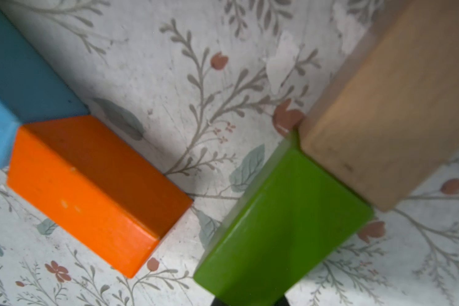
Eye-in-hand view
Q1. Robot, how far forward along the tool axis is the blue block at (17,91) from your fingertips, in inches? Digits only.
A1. 0.6

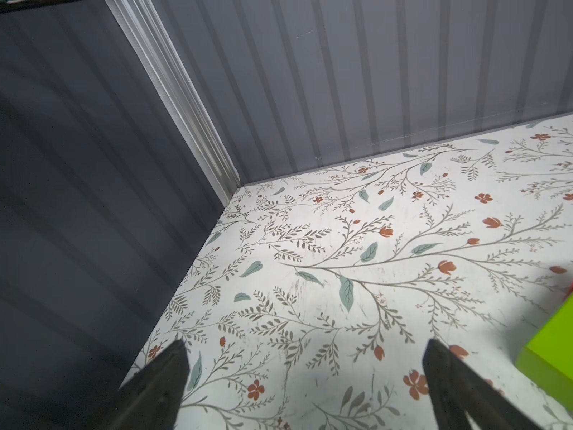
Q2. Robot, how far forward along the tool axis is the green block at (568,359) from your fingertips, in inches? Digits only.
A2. 0.9

